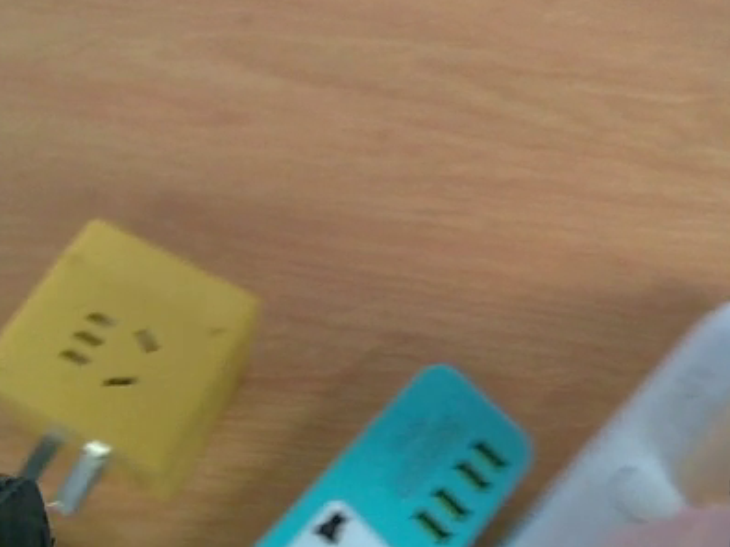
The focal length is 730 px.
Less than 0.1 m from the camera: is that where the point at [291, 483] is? no
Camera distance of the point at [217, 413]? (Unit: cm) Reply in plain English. Seen from the camera, the point at [217, 413] lies at a depth of 24.6 cm.
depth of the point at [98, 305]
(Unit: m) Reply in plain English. The depth of the point at [98, 305] is 0.210 m.
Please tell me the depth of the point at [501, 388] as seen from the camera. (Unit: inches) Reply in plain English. Measured from the camera, the point at [501, 388] is 11.4 in away.
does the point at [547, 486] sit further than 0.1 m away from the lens yes
